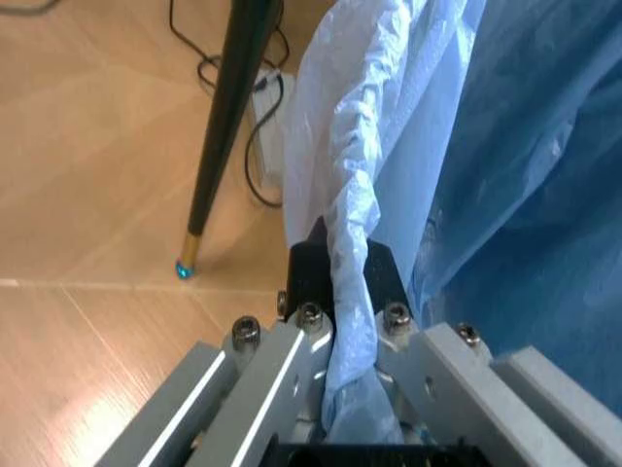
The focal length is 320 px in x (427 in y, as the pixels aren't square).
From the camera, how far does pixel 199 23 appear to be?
841mm

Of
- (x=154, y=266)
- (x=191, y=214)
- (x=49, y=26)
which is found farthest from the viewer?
(x=49, y=26)

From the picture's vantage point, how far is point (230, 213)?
65.6 cm

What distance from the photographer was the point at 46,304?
47.2 cm

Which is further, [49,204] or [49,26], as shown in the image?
[49,26]

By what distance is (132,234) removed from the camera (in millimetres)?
561

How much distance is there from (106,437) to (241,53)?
432mm

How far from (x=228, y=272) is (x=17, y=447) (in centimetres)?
33.6

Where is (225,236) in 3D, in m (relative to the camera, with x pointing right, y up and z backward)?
(-0.170, 0.001, -0.633)

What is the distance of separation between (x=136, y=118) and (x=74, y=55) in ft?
0.54

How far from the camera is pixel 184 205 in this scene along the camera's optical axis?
24.64 inches

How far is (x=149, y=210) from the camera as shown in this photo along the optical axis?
591 millimetres

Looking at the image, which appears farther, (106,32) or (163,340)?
(106,32)

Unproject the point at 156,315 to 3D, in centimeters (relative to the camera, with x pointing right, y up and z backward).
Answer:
(-25.9, -9.8, -52.6)

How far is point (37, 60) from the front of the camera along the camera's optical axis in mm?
618

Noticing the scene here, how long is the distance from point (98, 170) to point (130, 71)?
216mm

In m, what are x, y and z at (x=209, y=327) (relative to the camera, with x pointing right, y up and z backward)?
(-0.179, -0.118, -0.554)

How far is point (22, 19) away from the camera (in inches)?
25.21

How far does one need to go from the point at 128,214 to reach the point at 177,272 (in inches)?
4.79

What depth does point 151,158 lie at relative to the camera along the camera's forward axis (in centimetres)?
63.4

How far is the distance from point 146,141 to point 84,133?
0.353ft

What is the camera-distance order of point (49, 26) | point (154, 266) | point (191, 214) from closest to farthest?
point (191, 214) → point (154, 266) → point (49, 26)

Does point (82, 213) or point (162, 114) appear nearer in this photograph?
point (82, 213)
